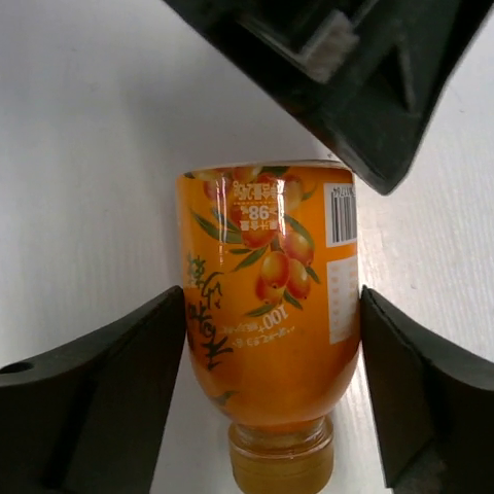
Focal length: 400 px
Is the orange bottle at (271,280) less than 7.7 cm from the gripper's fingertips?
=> Yes
